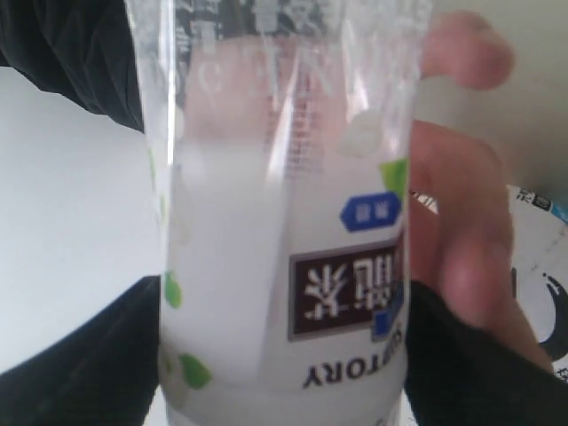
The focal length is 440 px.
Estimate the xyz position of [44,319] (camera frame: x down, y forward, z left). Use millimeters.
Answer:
(145, 508, 274)

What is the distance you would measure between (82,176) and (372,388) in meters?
0.646

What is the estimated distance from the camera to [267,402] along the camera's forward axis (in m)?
0.064

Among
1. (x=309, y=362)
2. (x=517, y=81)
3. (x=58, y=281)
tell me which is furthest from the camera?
(x=58, y=281)

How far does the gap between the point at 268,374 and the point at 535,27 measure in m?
0.161

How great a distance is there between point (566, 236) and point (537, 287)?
0.078 ft

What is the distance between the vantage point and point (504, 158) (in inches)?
8.20

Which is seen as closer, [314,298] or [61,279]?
[314,298]

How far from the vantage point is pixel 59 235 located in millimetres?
576

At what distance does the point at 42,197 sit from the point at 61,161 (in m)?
0.066

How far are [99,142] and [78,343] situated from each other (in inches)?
26.00

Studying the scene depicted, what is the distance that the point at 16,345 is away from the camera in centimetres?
49.0

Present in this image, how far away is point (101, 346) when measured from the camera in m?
0.074

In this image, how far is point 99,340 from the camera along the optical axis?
0.248 ft

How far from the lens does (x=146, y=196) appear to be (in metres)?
0.612

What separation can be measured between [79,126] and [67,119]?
2.9 cm

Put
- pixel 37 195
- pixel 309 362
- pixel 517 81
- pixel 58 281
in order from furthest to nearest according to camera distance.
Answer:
pixel 37 195, pixel 58 281, pixel 517 81, pixel 309 362

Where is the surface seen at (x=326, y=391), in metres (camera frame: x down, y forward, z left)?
(0.030, 0.066, -0.007)

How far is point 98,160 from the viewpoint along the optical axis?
2.149ft

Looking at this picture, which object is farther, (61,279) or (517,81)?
(61,279)

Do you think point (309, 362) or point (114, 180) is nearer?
point (309, 362)

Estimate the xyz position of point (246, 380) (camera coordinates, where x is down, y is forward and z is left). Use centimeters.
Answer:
(2.9, 6.8, 0.6)

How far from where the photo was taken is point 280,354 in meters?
0.067
